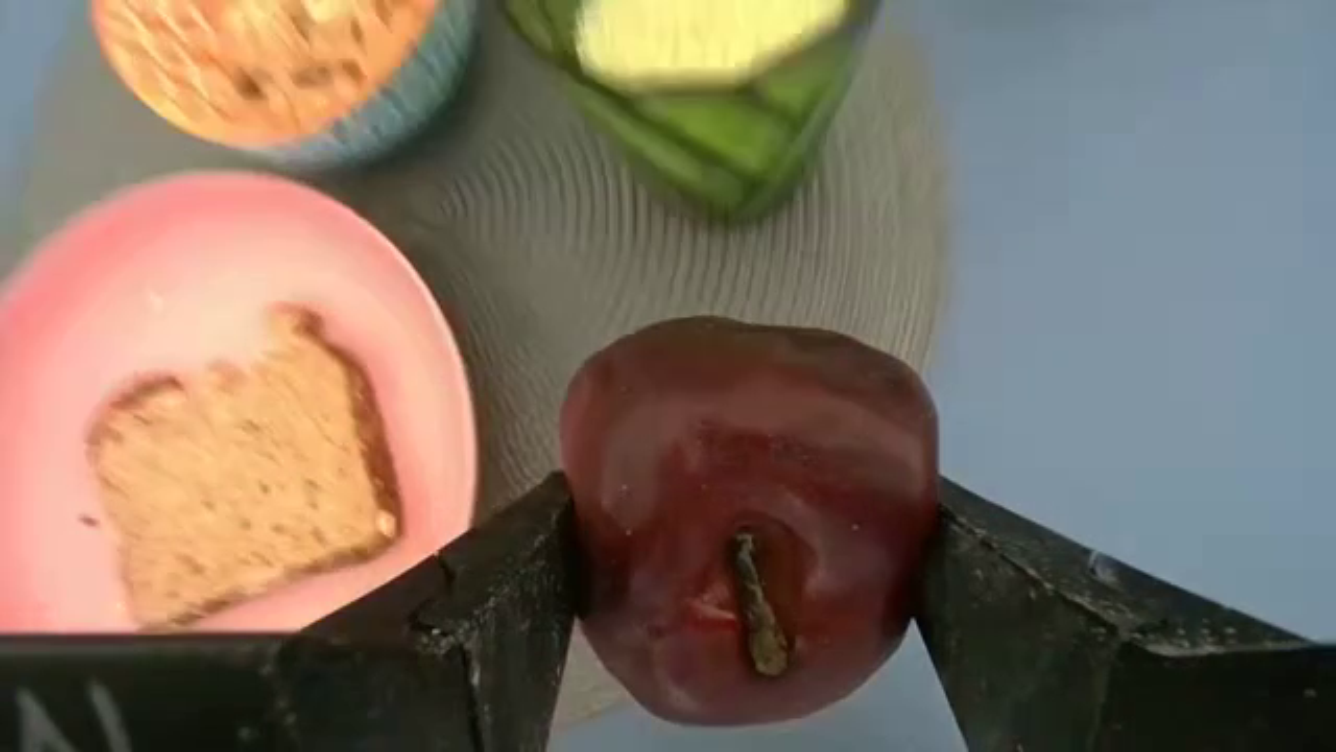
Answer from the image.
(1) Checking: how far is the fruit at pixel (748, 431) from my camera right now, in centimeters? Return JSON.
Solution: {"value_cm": 8.5}
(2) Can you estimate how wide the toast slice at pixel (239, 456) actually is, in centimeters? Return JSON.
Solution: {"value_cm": 10.3}
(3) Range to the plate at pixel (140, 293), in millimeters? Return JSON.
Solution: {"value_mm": 243}
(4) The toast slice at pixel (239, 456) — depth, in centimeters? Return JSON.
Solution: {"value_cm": 22.9}
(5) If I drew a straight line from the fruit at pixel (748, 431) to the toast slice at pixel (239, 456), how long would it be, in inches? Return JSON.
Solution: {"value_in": 8.5}
